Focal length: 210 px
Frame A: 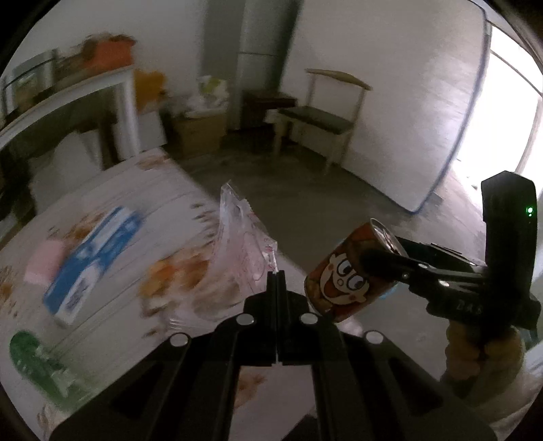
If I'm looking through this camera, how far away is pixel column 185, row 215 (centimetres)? 30.7 cm
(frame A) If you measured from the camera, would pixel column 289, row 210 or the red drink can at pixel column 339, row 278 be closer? The red drink can at pixel column 339, row 278
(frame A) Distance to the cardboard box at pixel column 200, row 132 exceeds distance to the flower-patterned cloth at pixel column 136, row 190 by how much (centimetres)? 90.1 cm
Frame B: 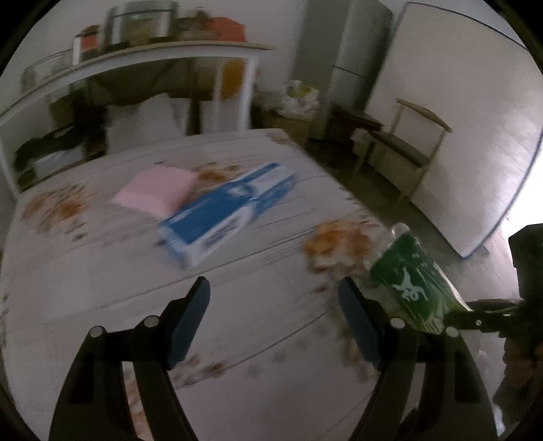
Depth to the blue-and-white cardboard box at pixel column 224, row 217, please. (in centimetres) 21.4 cm
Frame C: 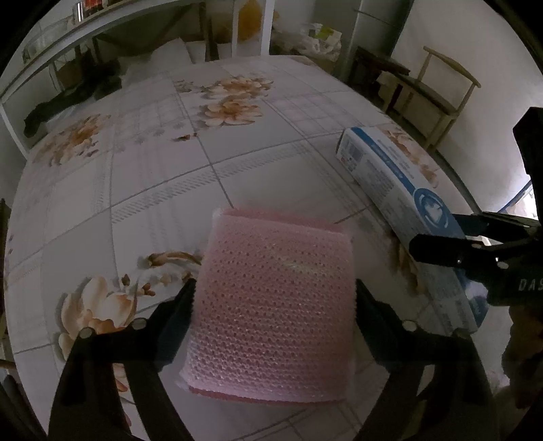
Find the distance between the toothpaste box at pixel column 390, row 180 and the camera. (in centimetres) 13.7 cm
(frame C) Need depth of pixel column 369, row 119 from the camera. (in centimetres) 24.2 cm
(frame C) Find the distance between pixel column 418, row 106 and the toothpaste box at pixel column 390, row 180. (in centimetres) 161.3 cm
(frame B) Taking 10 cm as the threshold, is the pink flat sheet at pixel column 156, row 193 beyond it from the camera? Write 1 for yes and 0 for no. 1
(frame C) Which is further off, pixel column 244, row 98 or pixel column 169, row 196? Pixel column 244, row 98
